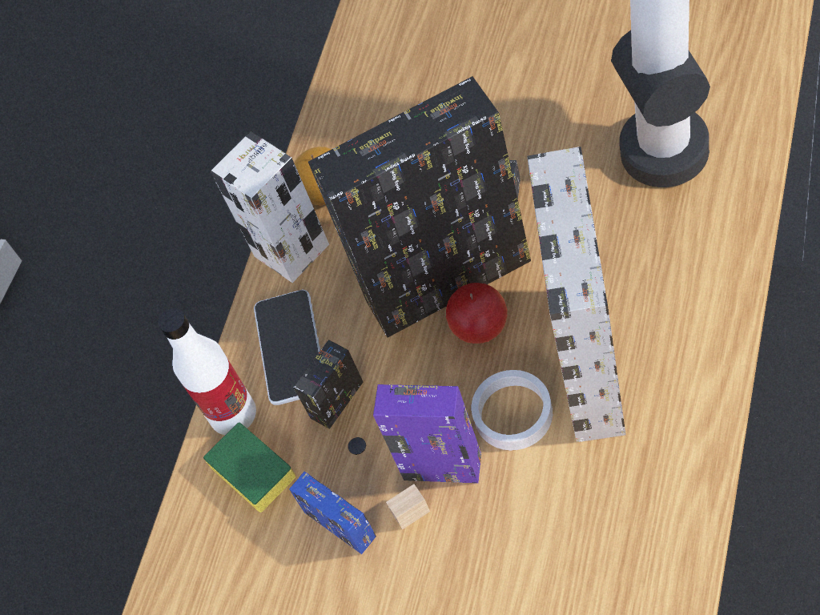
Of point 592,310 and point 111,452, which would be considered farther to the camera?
point 111,452

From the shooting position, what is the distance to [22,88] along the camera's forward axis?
3.27 meters

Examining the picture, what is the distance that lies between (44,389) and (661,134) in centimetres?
154.0

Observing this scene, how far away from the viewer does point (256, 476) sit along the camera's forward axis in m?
1.68

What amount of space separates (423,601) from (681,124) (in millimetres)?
653

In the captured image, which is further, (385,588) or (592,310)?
(385,588)

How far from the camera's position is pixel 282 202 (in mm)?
1739

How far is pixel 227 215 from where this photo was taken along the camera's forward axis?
2.97 meters

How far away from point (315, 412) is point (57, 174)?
1612 mm

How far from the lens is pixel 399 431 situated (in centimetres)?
155.7

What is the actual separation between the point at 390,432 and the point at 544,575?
234mm

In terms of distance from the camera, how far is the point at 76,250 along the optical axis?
300.3 centimetres

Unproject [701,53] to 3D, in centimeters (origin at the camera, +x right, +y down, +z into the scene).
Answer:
(38.8, -33.9, 191.3)

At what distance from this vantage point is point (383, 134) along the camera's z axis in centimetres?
155.6

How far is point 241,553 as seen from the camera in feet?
5.47

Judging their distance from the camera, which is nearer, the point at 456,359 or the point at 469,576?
the point at 469,576

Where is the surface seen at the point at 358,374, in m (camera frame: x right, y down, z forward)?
(-0.062, 0.081, 1.733)
